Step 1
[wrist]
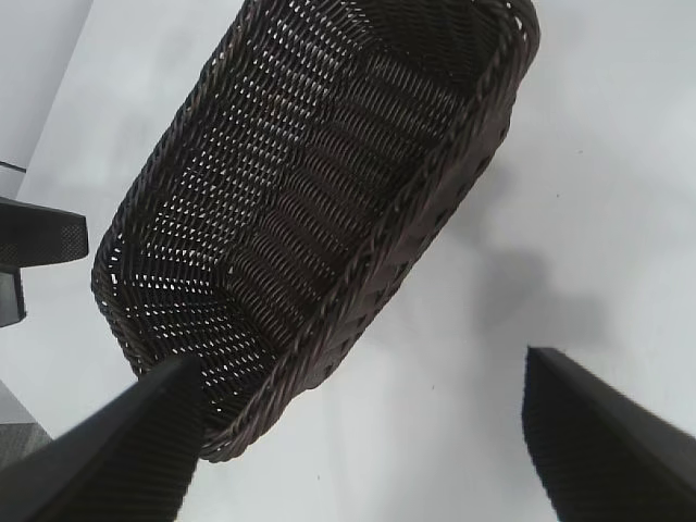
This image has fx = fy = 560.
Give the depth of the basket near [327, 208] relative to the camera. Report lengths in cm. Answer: 34.7 centimetres.
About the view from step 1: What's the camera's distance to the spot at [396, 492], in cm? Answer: 28.6 centimetres.
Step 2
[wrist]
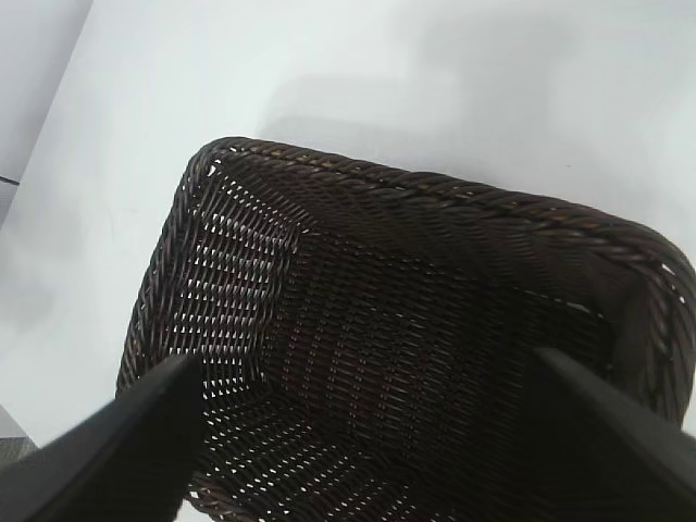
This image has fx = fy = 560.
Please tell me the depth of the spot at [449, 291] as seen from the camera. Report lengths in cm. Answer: 29.3 centimetres.
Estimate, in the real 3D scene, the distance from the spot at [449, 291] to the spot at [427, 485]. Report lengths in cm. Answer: 9.5 centimetres.
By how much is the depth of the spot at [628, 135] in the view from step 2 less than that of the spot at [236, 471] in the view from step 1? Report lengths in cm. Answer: 6.6 centimetres.
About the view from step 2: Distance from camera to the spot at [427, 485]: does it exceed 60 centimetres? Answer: Nope.
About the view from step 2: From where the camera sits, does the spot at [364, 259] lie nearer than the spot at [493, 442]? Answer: Nope.
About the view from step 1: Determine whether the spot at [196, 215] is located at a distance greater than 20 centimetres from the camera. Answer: Yep.
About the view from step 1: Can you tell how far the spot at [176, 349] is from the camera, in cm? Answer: 31.4 centimetres.
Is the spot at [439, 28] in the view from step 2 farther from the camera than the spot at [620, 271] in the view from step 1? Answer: Yep.
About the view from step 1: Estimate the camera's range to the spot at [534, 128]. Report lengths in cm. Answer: 29.4 centimetres.
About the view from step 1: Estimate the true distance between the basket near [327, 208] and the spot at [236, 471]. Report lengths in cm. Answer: 16.8 centimetres.
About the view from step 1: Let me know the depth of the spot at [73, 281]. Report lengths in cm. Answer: 48.9 centimetres.
